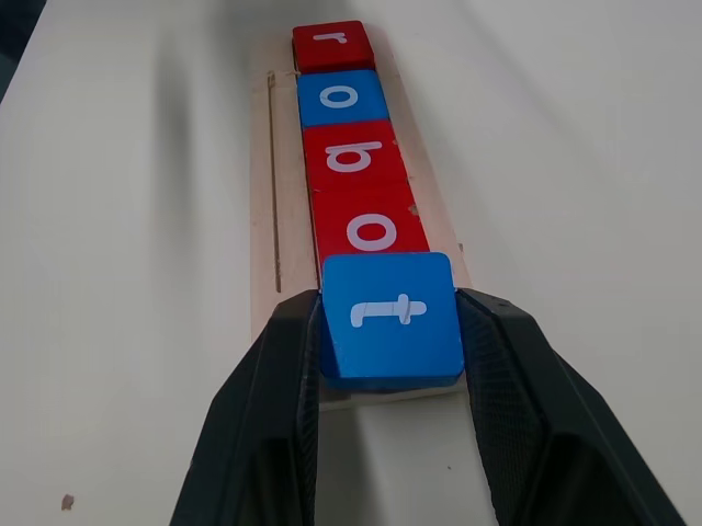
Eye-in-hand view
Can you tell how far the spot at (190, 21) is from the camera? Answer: Somewhere near 210 millimetres.
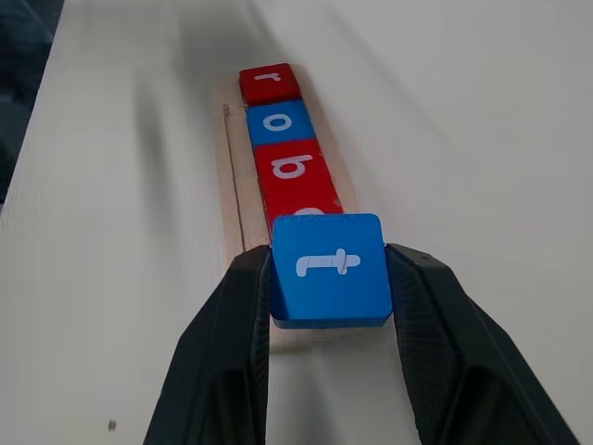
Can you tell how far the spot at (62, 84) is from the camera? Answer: Somewhere near 226 millimetres.
